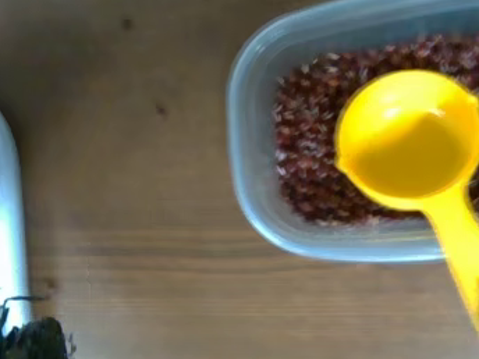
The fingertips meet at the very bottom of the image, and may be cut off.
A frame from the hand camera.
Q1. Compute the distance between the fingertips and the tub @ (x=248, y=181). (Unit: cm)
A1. About 12.9 cm from the tub @ (x=248, y=181).

